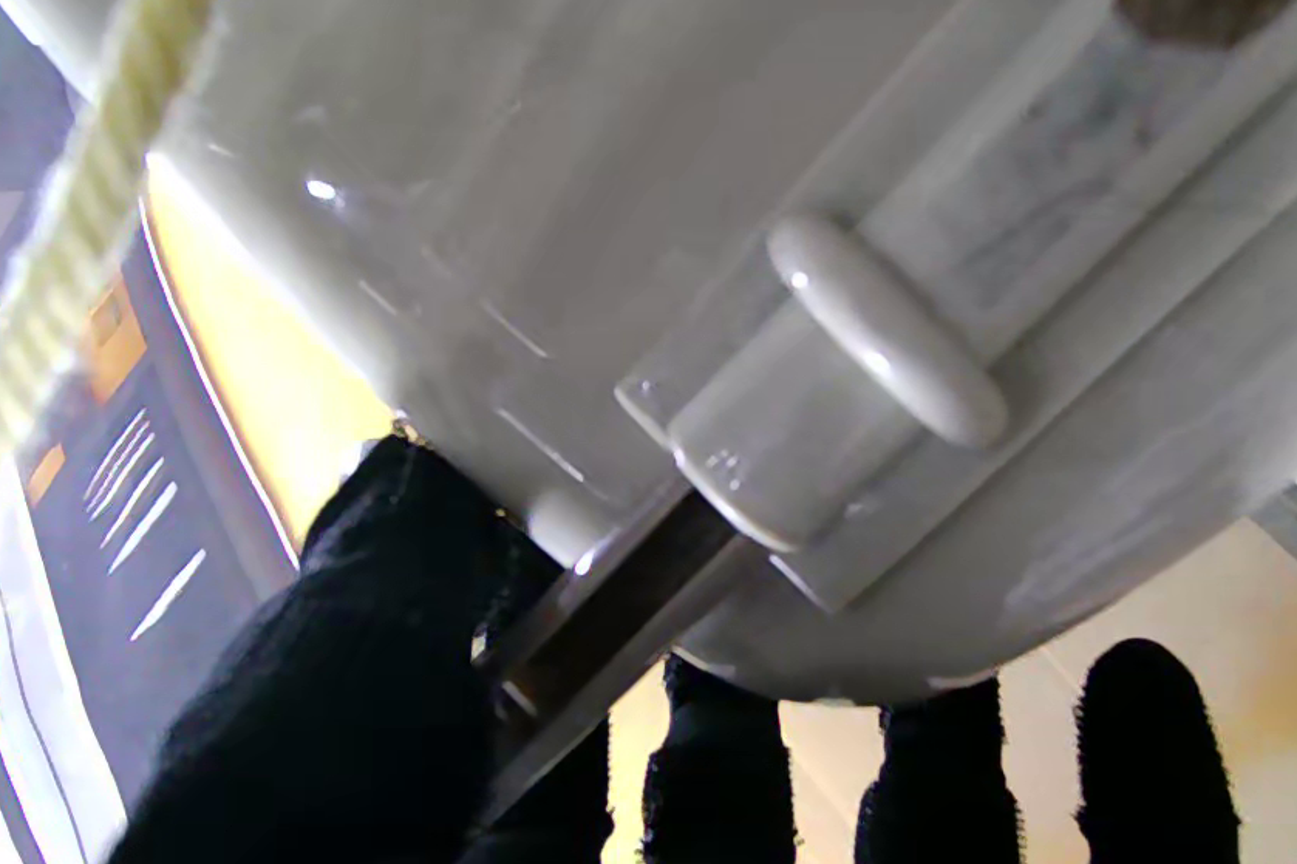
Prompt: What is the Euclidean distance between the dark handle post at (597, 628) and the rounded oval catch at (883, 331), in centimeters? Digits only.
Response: 3.9

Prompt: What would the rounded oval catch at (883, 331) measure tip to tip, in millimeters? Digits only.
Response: 24

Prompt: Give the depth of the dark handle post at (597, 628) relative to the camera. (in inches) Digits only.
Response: 3.1

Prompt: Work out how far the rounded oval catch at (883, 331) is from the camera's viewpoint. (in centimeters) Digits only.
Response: 6.3

